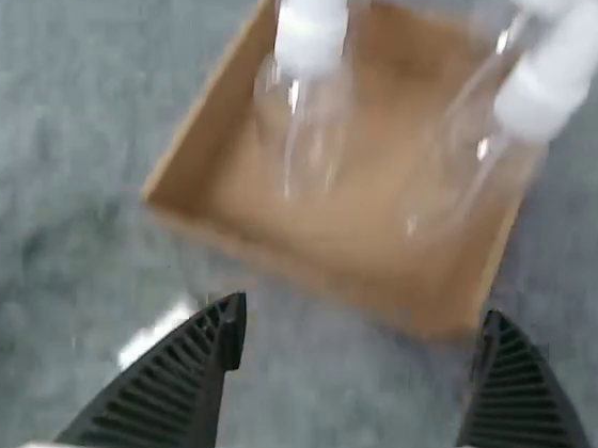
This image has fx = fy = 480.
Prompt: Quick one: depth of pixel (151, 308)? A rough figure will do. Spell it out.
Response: Twenty-six centimetres

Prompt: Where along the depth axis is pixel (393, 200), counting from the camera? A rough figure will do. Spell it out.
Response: Thirty centimetres

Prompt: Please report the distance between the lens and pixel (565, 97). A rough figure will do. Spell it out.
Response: Twenty centimetres

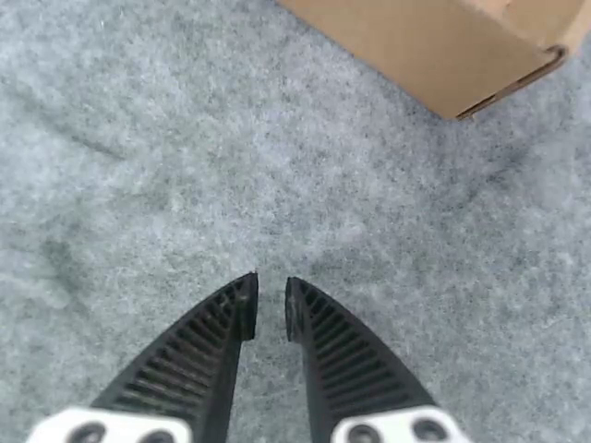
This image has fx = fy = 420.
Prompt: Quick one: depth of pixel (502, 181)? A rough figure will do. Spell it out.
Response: Fifteen centimetres

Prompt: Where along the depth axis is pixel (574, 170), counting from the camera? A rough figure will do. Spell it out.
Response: Sixteen centimetres

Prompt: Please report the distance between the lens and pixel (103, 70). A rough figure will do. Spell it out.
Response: Fourteen centimetres

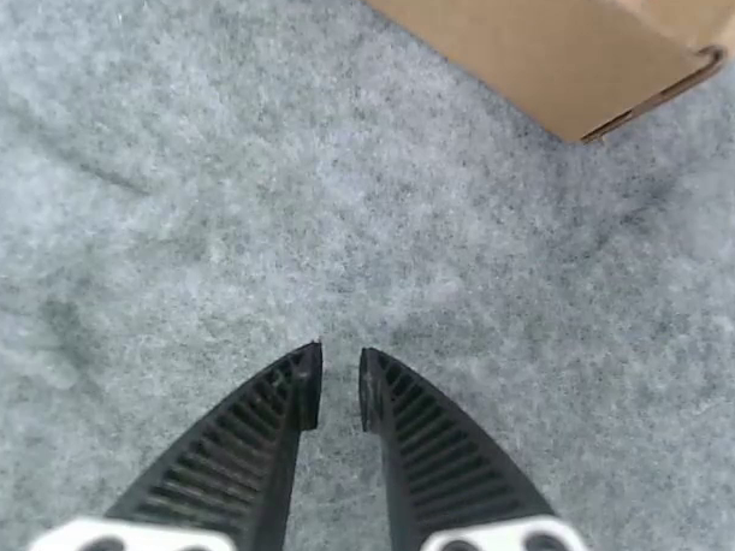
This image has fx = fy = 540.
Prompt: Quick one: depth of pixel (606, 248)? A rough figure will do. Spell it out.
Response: Fifteen centimetres

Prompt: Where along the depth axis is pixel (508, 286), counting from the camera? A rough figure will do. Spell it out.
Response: Fifteen centimetres

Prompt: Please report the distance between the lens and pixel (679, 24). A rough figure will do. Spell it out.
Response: Eleven centimetres

